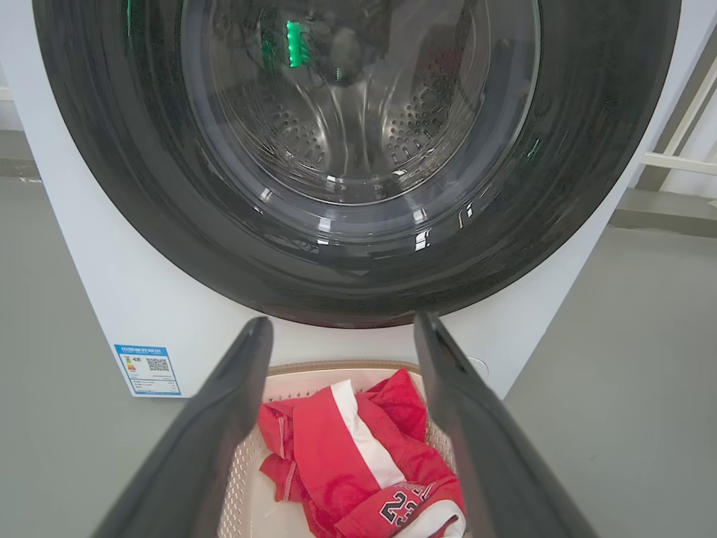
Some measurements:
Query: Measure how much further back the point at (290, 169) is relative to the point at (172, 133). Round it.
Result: approximately 2 inches
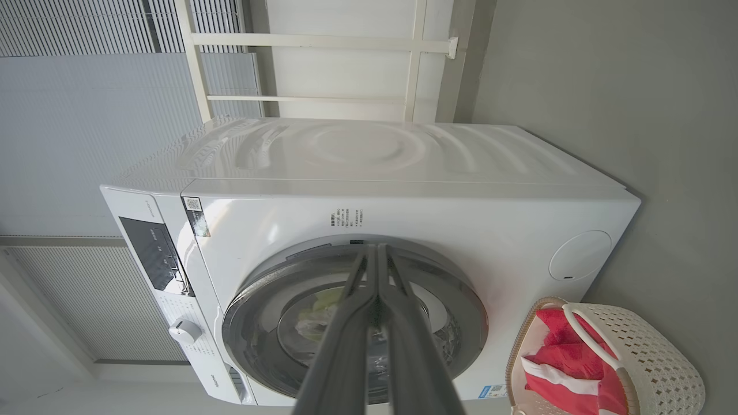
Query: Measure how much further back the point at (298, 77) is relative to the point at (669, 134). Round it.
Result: approximately 28 inches
